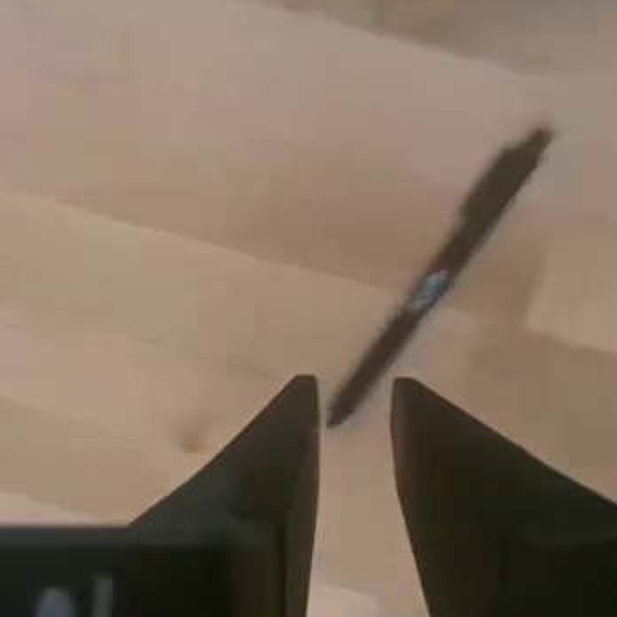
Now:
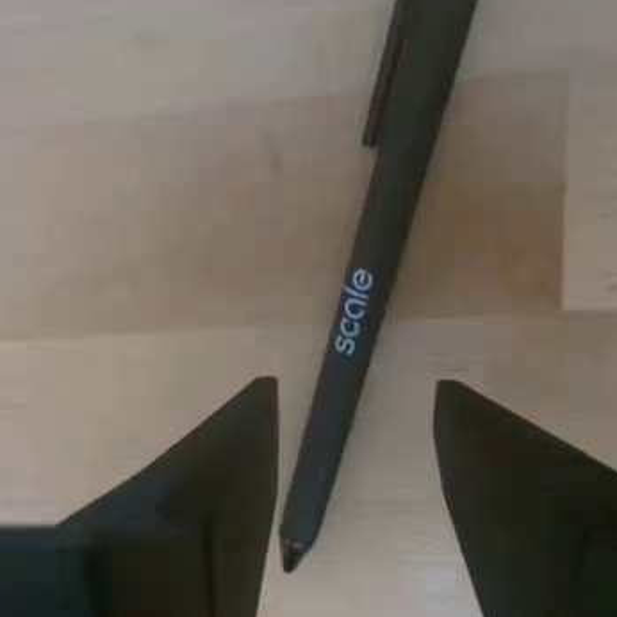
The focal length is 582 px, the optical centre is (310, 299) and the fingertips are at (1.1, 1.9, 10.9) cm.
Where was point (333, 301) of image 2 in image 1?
[413, 283]
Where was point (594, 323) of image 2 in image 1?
[534, 339]
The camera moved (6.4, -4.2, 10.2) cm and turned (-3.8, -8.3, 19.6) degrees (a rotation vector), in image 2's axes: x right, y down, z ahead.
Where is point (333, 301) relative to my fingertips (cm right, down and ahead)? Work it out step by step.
Same point in image 1: (413, 283)
Lens distortion: small
Without the rotation = (413, 283) rotated by (3.8, 8.3, -19.6) degrees = (483, 194)
Disparity in x = 483 − 333 = 150 px
Pixels from centre = 483 − 310 = 173 px
Depth = (focal length × move right − pixels from centre × move ahead) / disparity = (582 × 6.4 − 173 × 10.2) / 150 = (3724.8 − 1764.6) / 150 = 1960.2 / 150 = 13.1 cm
Right of the camera = (x − centre x) × depth / focal length = (333 − 310) × 13.1 / 582 = 0.5 cm
Down from the camera = (y − centre y) × depth / focal length = (301 − 299) × 13.1 / 582 = 0.0 cm
Offset = (right, down, depth) − fingertips = (0.5, 0.0, 13.1) − (1.1, 1.9, 10.9) = (-0.6, -1.9, 2.2) cm
If I closed now, would that point be between the fingertips? no
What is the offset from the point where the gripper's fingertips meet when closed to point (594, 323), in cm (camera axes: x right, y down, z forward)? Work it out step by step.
Same point in image 1: (534, 339)
Lens distortion: small
Without the rotation = (534, 339) rotated by (3.8, 8.3, -19.6) degrees = (630, 204)
Disparity in y = 204 − 323 = -119 px
Pixels from centre = 204 − 299 = -95 px
Depth = (focal length × move down − pixels from centre × move ahead) / disparity = (582 × (-4.2) − (-95) × 10.2) / (-119) = (-2444.4 − (-969)) / (-119) = -1475.4 / (-119) = 12.4 cm
Right of the camera = (x − centre x) × depth / focal length = (594 − 310) × 12.4 / 582 = 6.1 cm
Down from the camera = (y − centre y) × depth / focal length = (323 − 299) × 12.4 / 582 = 0.5 cm
Offset = (right, down, depth) − fingertips = (6.1, 0.5, 12.4) − (1.1, 1.9, 10.9) = (5.0, -1.4, 1.5) cm
If I closed now, would that point be between the fingertips? no
